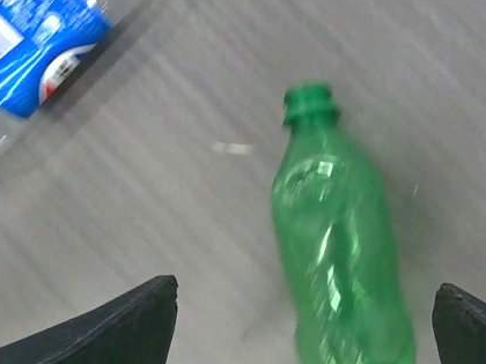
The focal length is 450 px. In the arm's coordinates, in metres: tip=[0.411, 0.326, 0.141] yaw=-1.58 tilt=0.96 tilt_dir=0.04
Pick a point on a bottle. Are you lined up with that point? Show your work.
Bottle: at (330, 209)
Where the gripper would land if lowered vertically: (315, 283)
Offset right in the picture ≈ 0.008 m
Offset up in the picture ≈ 0.035 m
Picture right, in the arm's axes = (cos(yaw), sin(yaw)) = (cos(-1.58), sin(-1.58)) = (-0.009, -1.000)
Picture up, in the arm's axes = (-sin(yaw), cos(yaw)) = (1.000, -0.009)
Move = offset right * picture right + offset up * picture up = 0.008 * (-0.009, -1.000) + 0.035 * (1.000, -0.009) = (0.035, -0.008) m
Goal = tip + move = (0.411, 0.326) + (0.035, -0.008) = (0.446, 0.318) m
Distance to move = sqrt(0.035^2 + (-0.008)^2) = 0.036 m
Lined up (within 0.02 m)? 0.036 >= 0.02, so no
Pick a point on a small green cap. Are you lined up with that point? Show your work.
Small green cap: at (310, 103)
Where the gripper would land if lowered vertically: (315, 283)
Offset right in the picture ≈ -0.003 m
Offset up in the picture ≈ 0.093 m
Picture right, in the arm's axes = (cos(yaw), sin(yaw)) = (cos(-1.58), sin(-1.58)) = (-0.009, -1.000)
Picture up, in the arm's axes = (-sin(yaw), cos(yaw)) = (1.000, -0.009)
Move = offset right * picture right + offset up * picture up = -0.003 * (-0.009, -1.000) + 0.093 * (1.000, -0.009) = (0.093, 0.002) m
Goal = tip + move = (0.411, 0.326) + (0.093, 0.002) = (0.504, 0.328) m
Distance to move = sqrt(0.093^2 + 0.002^2) = 0.093 m
Lined up (within 0.02 m)? 0.093 >= 0.02, so no
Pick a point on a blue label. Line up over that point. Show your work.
Blue label: at (29, 28)
Where the gripper would land if lowered vertically: (315, 283)
Offset right in the picture ≈ -0.157 m
Offset up in the picture ≈ 0.136 m
Picture right, in the arm's axes = (cos(yaw), sin(yaw)) = (cos(-1.58), sin(-1.58)) = (-0.009, -1.000)
Picture up, in the arm's axes = (-sin(yaw), cos(yaw)) = (1.000, -0.009)
Move = offset right * picture right + offset up * picture up = -0.157 * (-0.009, -1.000) + 0.136 * (1.000, -0.009) = (0.137, 0.156) m
Goal = tip + move = (0.411, 0.326) + (0.137, 0.156) = (0.548, 0.482) m
Distance to move = sqrt(0.137^2 + 0.156^2) = 0.208 m
Already lined up (within 0.02 m)? 0.208 >= 0.02, so no
